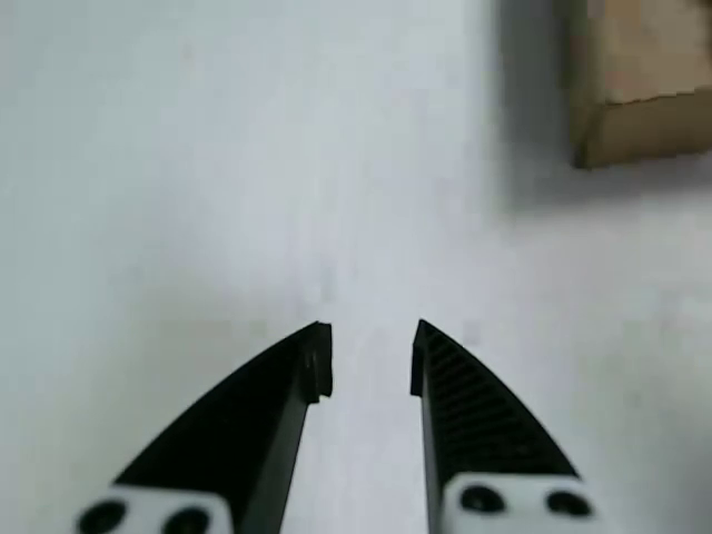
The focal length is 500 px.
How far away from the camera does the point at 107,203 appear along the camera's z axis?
28.8cm

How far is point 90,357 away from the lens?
0.263 metres

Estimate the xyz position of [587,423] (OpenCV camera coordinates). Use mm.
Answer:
(92, 62, 199)

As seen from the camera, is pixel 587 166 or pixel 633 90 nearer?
pixel 633 90

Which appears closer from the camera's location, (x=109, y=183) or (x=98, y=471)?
(x=98, y=471)

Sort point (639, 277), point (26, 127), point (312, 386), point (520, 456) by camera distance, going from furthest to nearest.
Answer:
point (26, 127)
point (639, 277)
point (312, 386)
point (520, 456)

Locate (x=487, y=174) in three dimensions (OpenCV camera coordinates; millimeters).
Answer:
(62, -44, 238)

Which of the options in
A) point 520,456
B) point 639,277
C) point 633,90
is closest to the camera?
point 520,456

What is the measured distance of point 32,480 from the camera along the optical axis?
0.253 meters

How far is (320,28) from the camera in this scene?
286mm

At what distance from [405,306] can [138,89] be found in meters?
0.213

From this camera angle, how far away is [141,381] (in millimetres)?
252

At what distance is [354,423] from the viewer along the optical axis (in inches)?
8.70

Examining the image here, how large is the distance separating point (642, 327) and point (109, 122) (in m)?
0.304

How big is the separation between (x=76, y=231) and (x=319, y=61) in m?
0.168

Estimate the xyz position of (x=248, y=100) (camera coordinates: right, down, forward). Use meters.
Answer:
(-0.061, -0.094, 0.284)

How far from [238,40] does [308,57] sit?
0.048m

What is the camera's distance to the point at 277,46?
29.0 cm

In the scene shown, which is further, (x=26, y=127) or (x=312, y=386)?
(x=26, y=127)

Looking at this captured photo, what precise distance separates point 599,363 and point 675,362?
0.028 m

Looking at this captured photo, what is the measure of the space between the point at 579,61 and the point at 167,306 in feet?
0.745

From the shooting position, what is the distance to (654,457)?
0.190 m

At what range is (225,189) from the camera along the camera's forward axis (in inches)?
10.67
